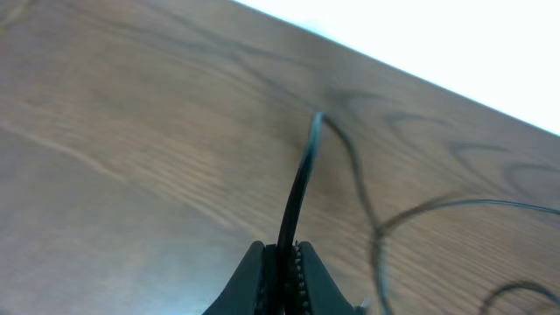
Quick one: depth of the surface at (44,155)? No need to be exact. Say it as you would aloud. three hundred ninety millimetres
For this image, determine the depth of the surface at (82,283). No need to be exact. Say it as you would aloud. three hundred forty-eight millimetres
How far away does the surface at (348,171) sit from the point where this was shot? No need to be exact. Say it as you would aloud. four hundred twenty-three millimetres
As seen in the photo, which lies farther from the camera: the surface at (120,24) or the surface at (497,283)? the surface at (120,24)
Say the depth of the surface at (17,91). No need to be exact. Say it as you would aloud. four hundred fourteen millimetres
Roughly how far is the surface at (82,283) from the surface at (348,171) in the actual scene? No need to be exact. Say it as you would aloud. three hundred seventy-nine millimetres
